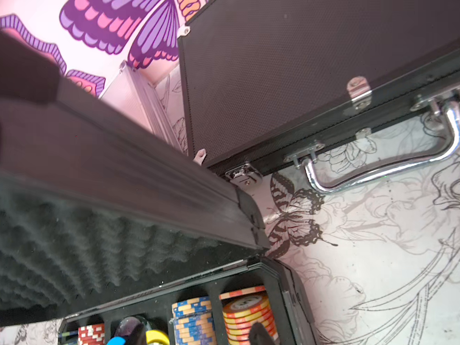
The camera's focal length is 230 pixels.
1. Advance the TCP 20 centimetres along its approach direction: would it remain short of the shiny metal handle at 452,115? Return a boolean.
false
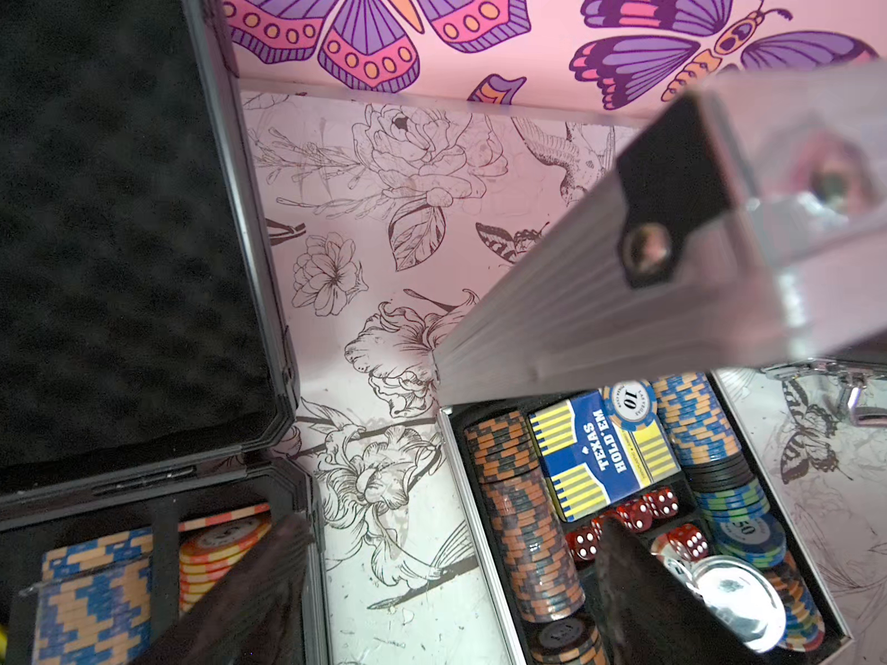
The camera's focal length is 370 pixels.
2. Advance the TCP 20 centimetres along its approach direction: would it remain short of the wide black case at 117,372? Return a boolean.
false
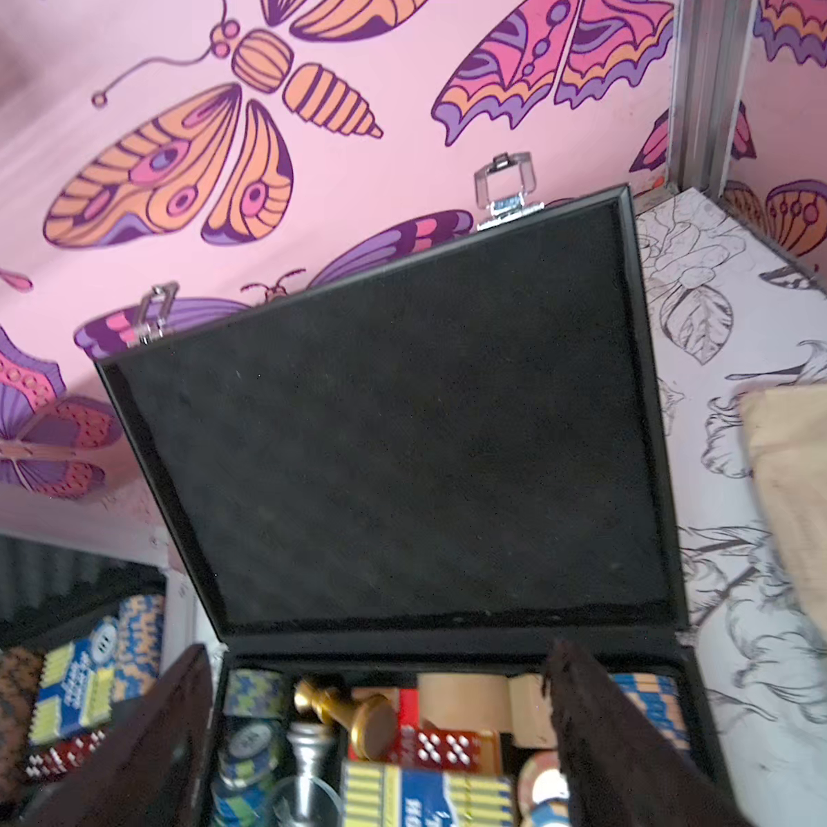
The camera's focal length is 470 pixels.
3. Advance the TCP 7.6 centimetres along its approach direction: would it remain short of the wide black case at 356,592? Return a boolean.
true
